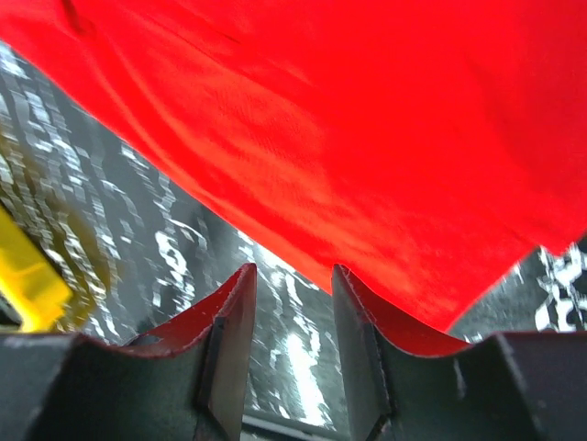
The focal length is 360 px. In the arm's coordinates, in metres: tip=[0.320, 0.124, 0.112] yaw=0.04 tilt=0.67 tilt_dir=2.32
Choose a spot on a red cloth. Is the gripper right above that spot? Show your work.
Red cloth: at (398, 141)
Going straight down, the gripper lands at: (366, 203)
Gap right in the image ~ 0.018 m
Gap up in the image ~ 0.040 m
Image right, in the arm's axes = (cos(yaw), sin(yaw)) = (cos(0.04), sin(0.04)) = (0.999, 0.040)
Image up, in the arm's axes = (-sin(yaw), cos(yaw)) = (-0.040, 0.999)
Move = gap right * image right + gap up * image up = 0.018 * (0.999, 0.040) + 0.040 * (-0.040, 0.999) = (0.016, 0.041) m
Target = tip + move = (0.320, 0.124) + (0.016, 0.041) = (0.336, 0.165) m
Distance to move = sqrt(0.016**2 + 0.041**2) = 0.044 m
Lined up (within 0.02 m)? 0.044 >= 0.02, so no
